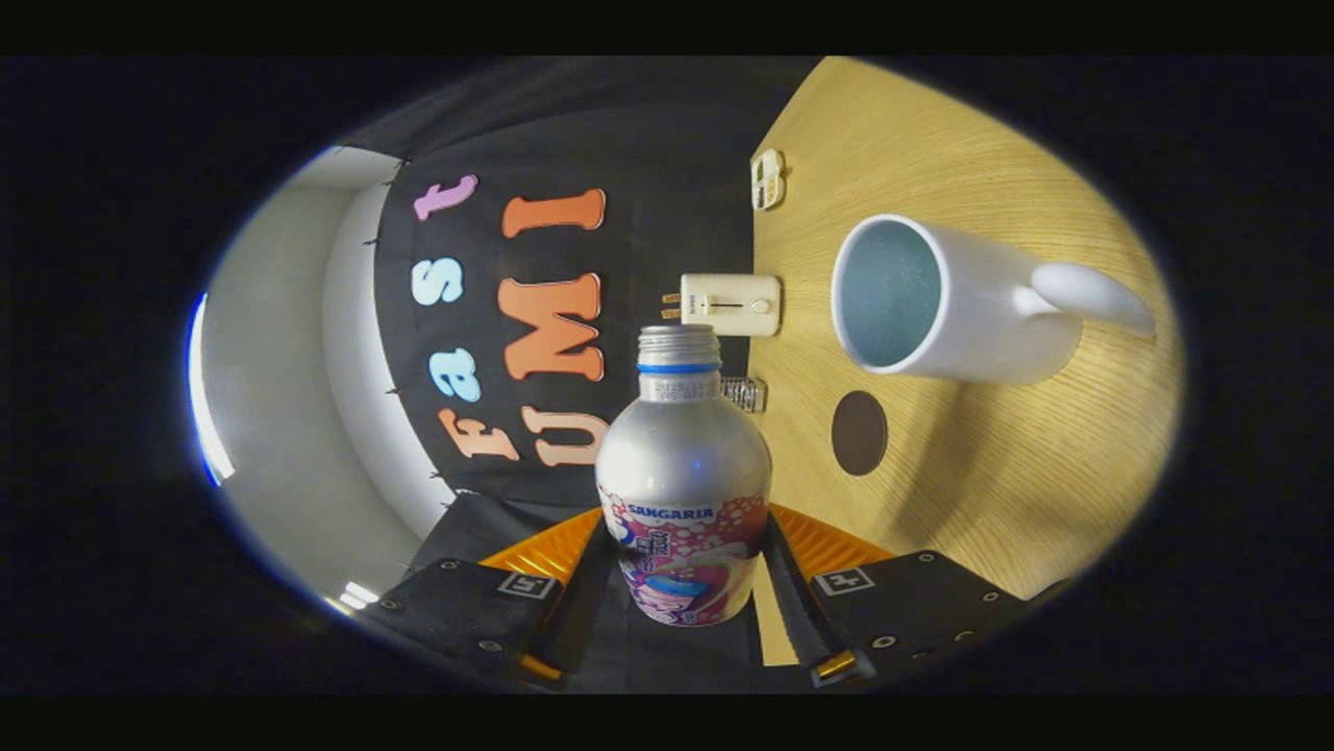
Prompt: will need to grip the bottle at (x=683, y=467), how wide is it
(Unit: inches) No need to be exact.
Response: approximately 2 inches

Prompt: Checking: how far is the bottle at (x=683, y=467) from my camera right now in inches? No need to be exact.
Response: approximately 4 inches

